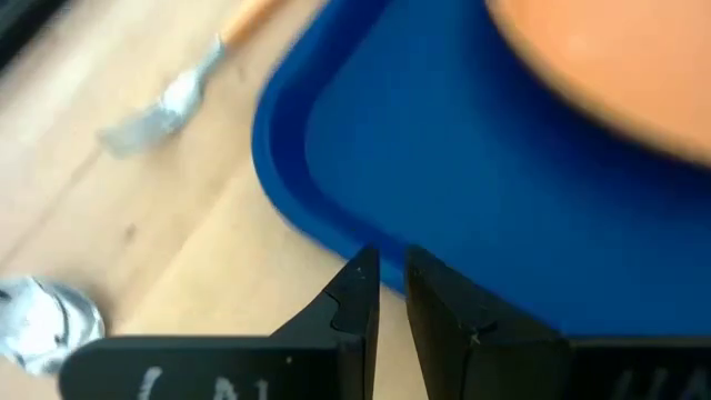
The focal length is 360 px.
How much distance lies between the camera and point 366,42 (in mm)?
221

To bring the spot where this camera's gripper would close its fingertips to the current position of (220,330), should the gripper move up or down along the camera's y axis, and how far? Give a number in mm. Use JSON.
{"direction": "down", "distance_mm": 45}

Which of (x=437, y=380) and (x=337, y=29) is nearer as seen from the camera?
(x=437, y=380)

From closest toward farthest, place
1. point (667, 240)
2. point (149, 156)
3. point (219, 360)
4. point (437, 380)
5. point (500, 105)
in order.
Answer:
point (219, 360), point (437, 380), point (667, 240), point (500, 105), point (149, 156)

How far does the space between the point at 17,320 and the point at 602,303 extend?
29.7cm

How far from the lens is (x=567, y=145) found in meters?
0.18

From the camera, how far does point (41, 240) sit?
217 millimetres

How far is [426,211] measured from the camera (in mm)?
182

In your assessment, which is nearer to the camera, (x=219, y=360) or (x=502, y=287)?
(x=219, y=360)

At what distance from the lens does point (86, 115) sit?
0.798 feet

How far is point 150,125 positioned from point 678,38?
0.982ft

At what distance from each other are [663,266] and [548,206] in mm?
53

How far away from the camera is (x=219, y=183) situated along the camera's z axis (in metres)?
0.21

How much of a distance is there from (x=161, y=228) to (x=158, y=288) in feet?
0.11

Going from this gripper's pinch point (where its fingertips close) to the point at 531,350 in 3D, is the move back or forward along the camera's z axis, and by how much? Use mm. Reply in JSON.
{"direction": "back", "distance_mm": 67}

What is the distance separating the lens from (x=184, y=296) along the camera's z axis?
0.19 meters

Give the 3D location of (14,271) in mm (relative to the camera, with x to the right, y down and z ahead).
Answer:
(-205, 40, 213)

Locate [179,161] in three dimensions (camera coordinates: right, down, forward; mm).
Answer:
(-110, -26, 220)

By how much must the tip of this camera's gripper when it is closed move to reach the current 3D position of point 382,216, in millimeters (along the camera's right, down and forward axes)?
(2, -13, 74)

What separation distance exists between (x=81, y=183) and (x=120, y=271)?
0.07m

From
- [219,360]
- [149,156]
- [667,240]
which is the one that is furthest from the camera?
[149,156]

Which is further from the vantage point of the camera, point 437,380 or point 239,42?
point 239,42

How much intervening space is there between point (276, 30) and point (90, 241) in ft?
0.57

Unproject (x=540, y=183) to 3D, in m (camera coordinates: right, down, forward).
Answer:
(0.090, -0.010, 0.176)

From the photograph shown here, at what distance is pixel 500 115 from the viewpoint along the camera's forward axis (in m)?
0.19

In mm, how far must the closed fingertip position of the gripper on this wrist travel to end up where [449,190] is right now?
86

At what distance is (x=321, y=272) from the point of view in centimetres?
18.5
